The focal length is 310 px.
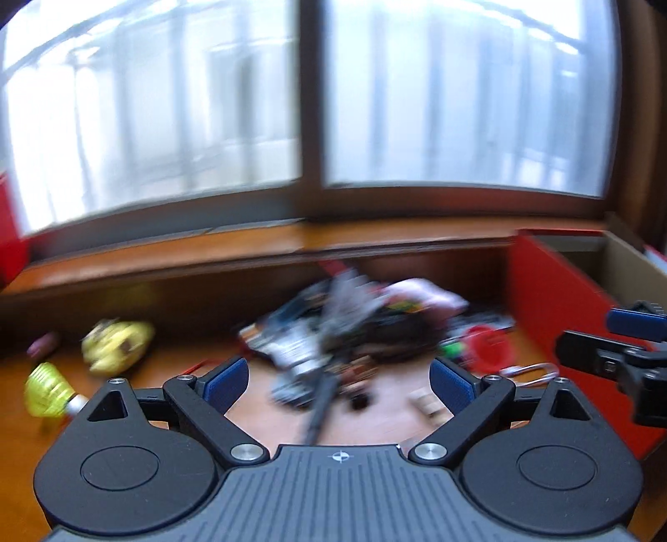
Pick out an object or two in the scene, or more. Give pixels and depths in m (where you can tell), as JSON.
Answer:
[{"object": "yellow toy", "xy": [117, 346], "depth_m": 0.286}, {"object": "metal carabiner", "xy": [532, 371], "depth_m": 0.310}, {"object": "window sill", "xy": [250, 246]}]

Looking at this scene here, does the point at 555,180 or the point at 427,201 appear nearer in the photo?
the point at 427,201

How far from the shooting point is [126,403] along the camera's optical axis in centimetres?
6.6

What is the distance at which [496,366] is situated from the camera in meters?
0.320

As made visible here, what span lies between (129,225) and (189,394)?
0.462 m

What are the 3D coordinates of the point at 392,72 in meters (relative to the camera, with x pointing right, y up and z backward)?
(0.094, 0.384, -0.466)

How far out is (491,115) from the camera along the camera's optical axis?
53.7 cm

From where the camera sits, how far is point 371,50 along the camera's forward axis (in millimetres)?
435

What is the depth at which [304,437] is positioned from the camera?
0.245m

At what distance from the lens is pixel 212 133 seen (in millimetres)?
468

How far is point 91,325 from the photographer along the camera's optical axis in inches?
13.05

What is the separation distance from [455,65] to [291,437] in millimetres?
663

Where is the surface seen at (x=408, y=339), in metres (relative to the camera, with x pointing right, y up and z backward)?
(0.076, -0.060, -0.342)

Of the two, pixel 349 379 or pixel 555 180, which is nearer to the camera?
pixel 349 379

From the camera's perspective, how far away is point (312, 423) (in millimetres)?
257

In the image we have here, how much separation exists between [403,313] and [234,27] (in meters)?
0.525

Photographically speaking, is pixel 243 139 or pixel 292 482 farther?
pixel 243 139

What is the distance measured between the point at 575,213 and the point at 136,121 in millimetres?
894
